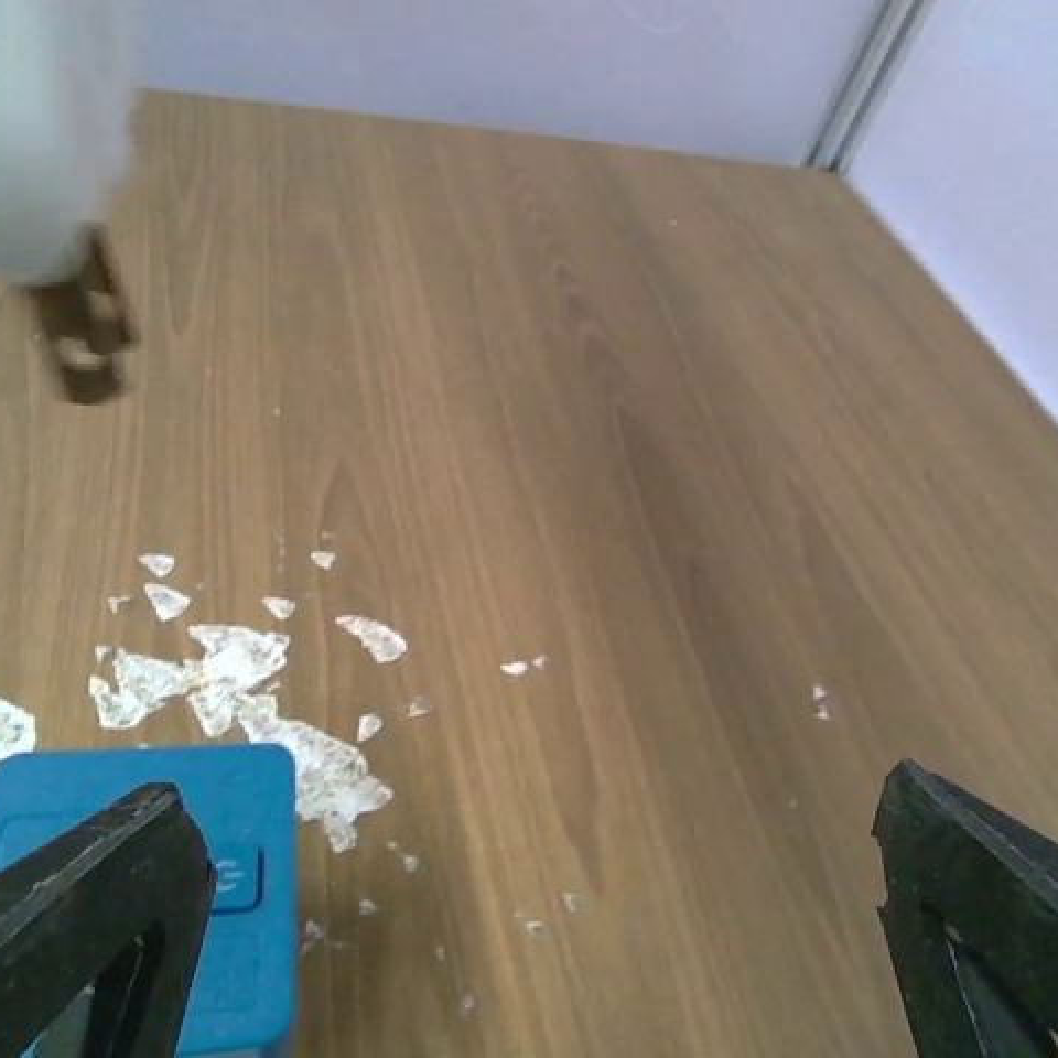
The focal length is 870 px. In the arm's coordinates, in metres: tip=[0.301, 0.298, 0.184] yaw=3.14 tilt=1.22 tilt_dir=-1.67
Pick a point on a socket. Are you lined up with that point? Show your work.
Socket: at (250, 953)
Where the gripper would land, going straight down: below the image
Gap right in the image: about -0.033 m
Gap up in the image: about 0.010 m
Image right, in the arm's axes = (cos(yaw), sin(yaw)) = (cos(3.14), sin(3.14)) = (-1.000, 0.002)
Image up, in the arm's axes = (-sin(yaw), cos(yaw)) = (-0.002, -1.000)
Move = gap right * image right + gap up * image up = -0.033 * (-1.000, 0.002) + 0.010 * (-0.002, -1.000) = (0.033, -0.010) m
New position = tip + move = (0.301, 0.298) + (0.033, -0.010) = (0.334, 0.288) m
Distance to move = sqrt(0.033^2 + (-0.010)^2) = 0.034 m
Lined up (within 0.02 m)? 0.034 >= 0.02, so no
